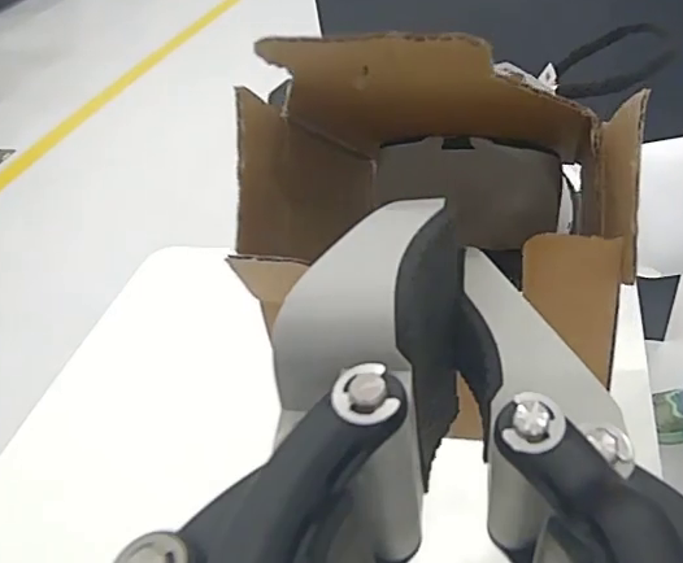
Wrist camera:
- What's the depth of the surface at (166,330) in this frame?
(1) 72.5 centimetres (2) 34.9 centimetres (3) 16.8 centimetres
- 1
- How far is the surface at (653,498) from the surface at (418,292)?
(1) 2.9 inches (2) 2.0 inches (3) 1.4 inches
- 2
